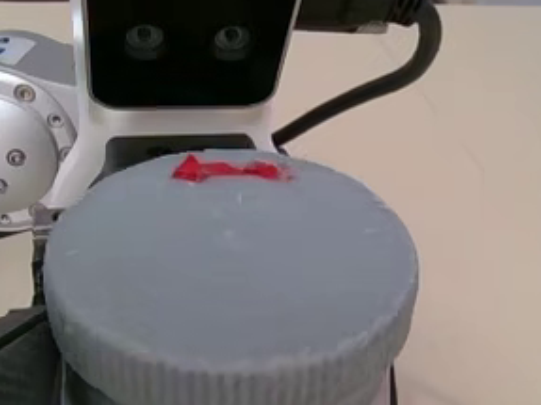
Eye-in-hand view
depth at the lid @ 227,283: 3.4 in
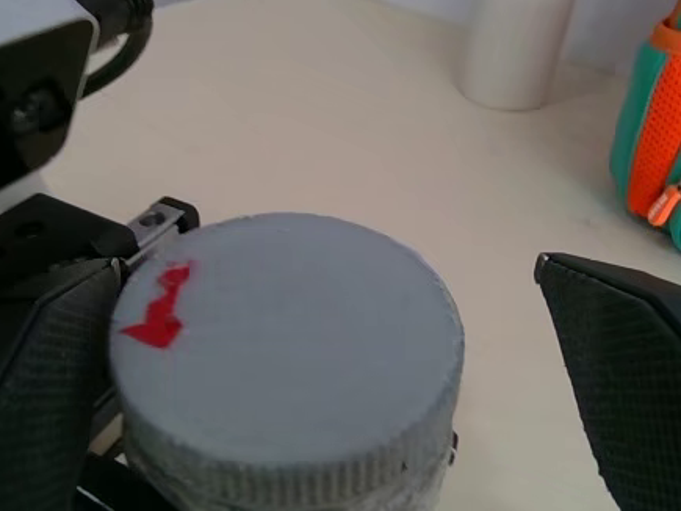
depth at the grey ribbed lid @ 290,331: 3.2 in
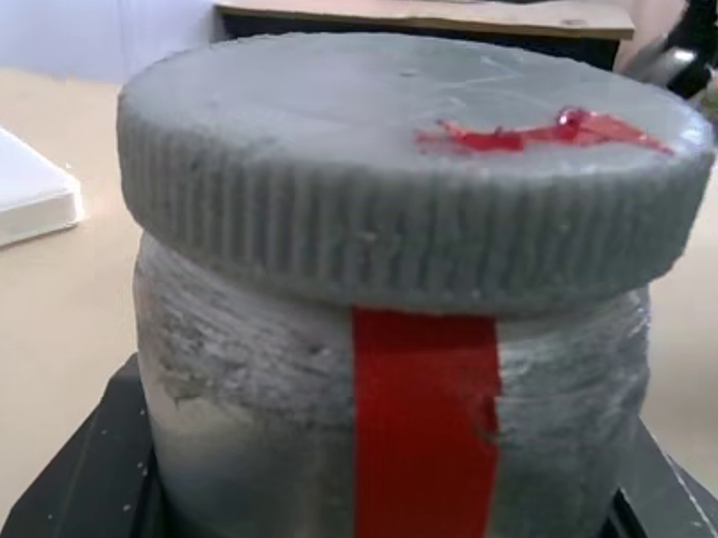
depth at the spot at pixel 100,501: 2.3 in
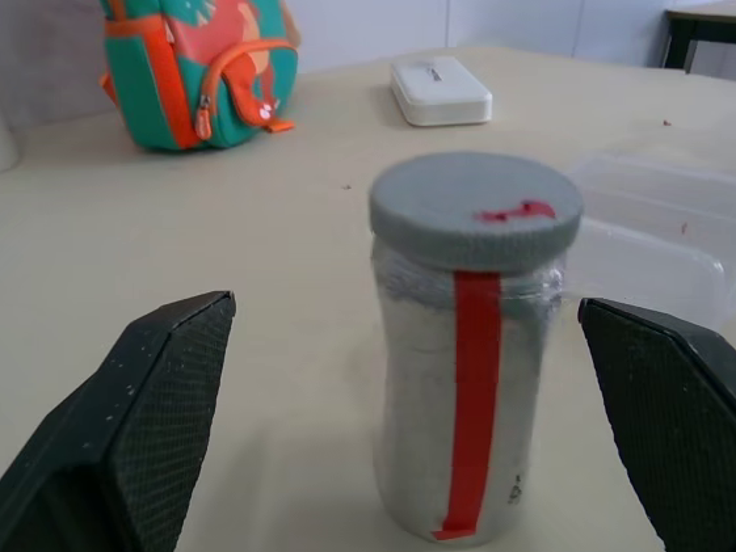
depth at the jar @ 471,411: 4.9 in
